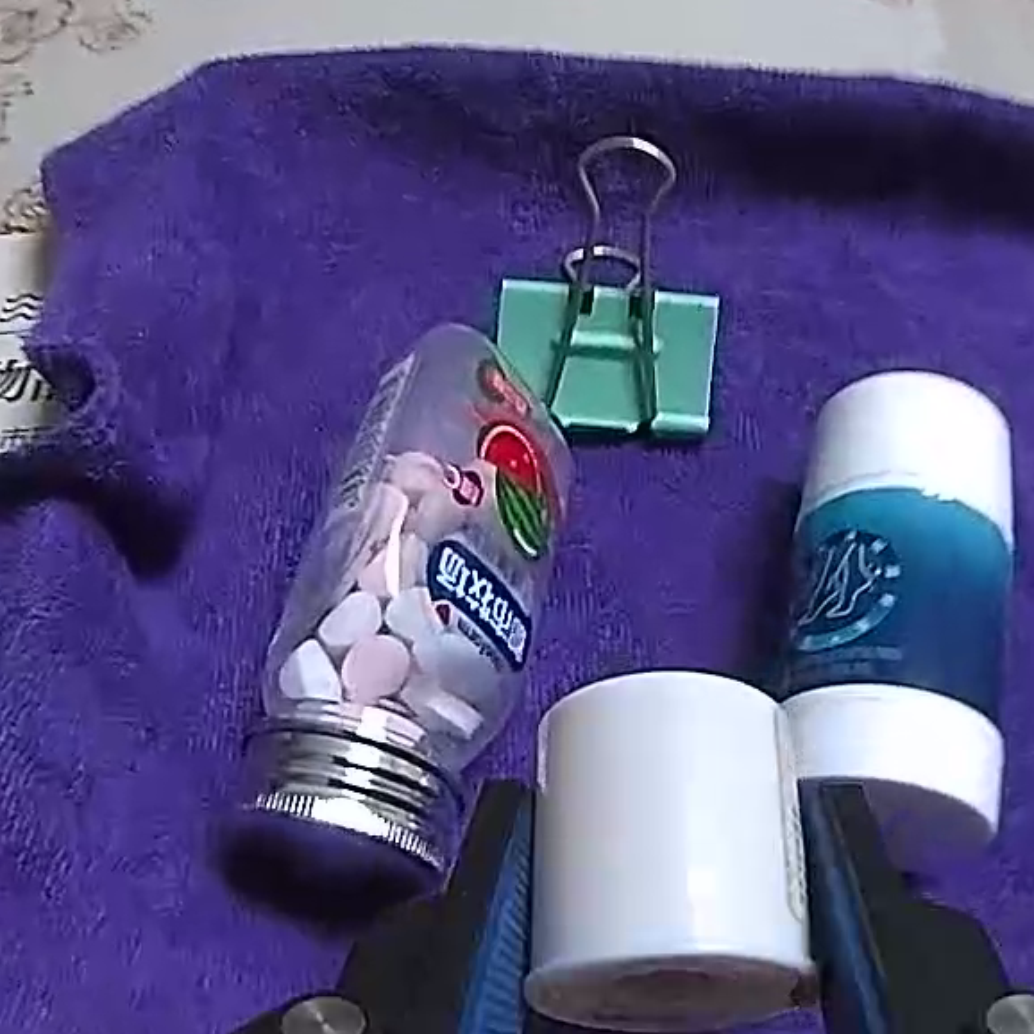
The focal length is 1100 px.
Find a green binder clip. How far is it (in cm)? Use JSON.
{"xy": [621, 364], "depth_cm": 20.1}
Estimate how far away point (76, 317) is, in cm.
16.5
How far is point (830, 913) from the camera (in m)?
0.095
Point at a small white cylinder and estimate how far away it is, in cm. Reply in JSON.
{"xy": [671, 847], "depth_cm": 10.0}
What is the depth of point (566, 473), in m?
0.182
